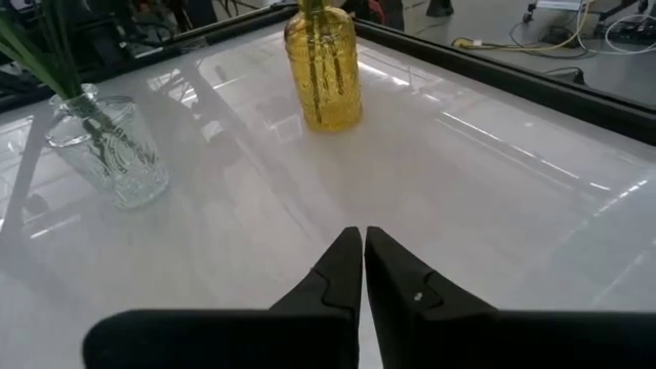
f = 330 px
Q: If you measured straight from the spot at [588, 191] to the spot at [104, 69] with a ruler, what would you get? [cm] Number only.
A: 69.4
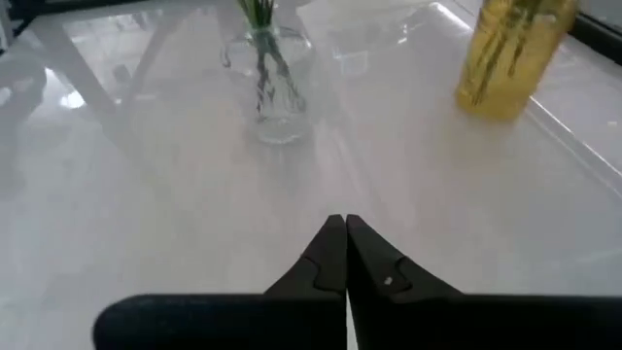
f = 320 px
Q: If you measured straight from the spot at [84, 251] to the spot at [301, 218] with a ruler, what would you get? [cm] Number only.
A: 16.4
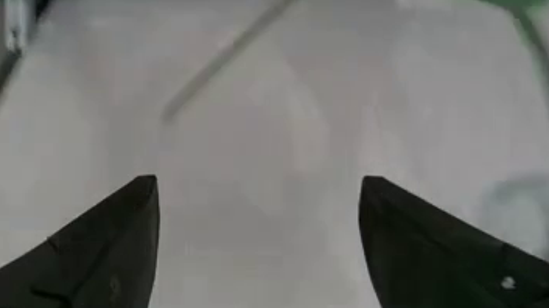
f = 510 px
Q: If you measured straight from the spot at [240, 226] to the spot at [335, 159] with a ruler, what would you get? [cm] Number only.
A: 8.6
